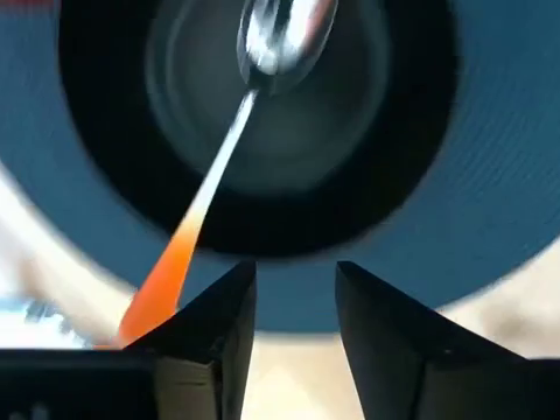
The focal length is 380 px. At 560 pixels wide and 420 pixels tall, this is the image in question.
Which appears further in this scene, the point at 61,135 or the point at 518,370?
the point at 61,135

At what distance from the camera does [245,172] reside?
0.243 m

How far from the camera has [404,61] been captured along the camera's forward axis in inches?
8.29

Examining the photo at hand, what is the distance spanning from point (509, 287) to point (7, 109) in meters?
0.343

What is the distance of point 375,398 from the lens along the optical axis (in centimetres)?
8.0

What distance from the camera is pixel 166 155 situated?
0.241 metres

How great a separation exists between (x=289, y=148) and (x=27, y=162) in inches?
6.81

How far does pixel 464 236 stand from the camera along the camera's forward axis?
229 millimetres

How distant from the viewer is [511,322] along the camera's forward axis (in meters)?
0.253

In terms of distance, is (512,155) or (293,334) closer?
(512,155)

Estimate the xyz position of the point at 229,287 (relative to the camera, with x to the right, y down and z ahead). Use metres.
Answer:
(-0.012, 0.017, 0.084)

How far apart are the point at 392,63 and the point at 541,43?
0.232 feet

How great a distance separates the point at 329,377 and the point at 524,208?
178 millimetres

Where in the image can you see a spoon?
(169,271)

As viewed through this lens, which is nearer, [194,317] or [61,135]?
[194,317]

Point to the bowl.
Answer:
(412, 139)

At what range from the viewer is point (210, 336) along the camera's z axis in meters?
0.063

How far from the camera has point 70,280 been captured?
0.297 meters

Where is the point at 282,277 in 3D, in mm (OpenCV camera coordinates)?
(2, 46, 261)
